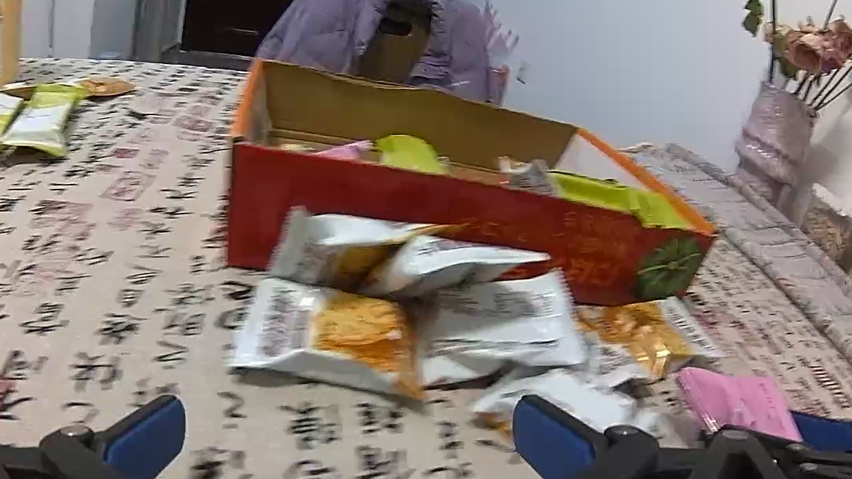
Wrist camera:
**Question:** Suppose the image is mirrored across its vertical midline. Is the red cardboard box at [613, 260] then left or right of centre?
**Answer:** Left.

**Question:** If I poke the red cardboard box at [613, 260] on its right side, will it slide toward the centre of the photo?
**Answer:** Yes.

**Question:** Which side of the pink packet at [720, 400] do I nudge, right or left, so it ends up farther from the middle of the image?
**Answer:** Left.

